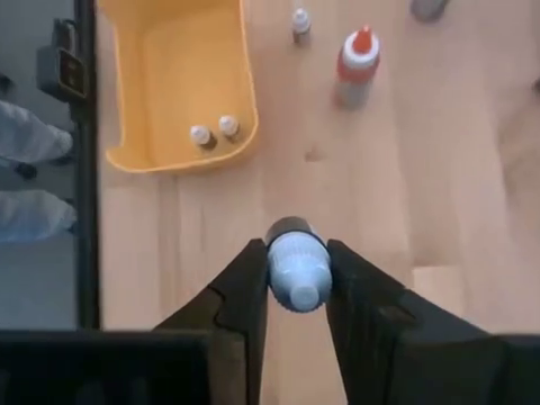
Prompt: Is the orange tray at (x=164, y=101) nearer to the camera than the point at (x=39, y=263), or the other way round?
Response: Pretty sure it's the orange tray at (x=164, y=101).

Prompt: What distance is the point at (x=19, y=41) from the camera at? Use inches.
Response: Maybe 51.7in.

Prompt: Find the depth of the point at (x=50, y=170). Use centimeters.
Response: Depth: 124.5cm.

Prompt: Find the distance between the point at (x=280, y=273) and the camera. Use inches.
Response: Close to 3.5in.

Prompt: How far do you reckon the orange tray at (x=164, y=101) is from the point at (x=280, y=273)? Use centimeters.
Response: About 36.3cm apart.

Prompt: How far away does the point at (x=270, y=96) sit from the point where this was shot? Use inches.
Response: Roughly 15.5in from the viewpoint.

